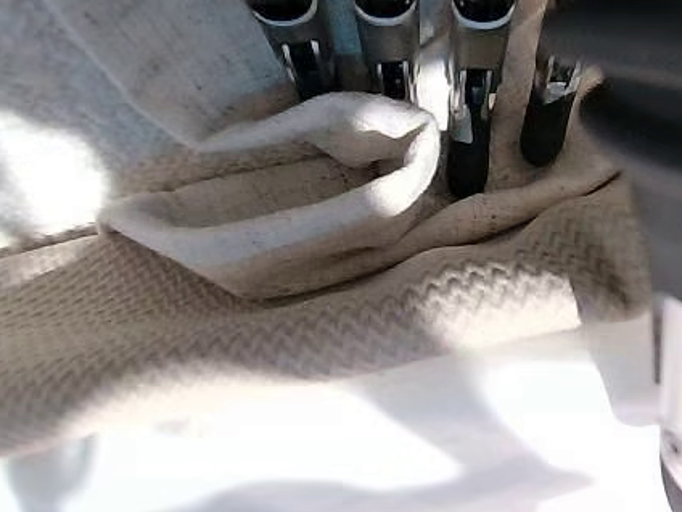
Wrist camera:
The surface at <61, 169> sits 132mm from the camera.
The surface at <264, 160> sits 120mm from the camera.
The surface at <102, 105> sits 125mm from the camera.
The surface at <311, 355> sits 82mm from the camera.
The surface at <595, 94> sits 62mm from the camera.
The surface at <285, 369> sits 83mm from the camera.
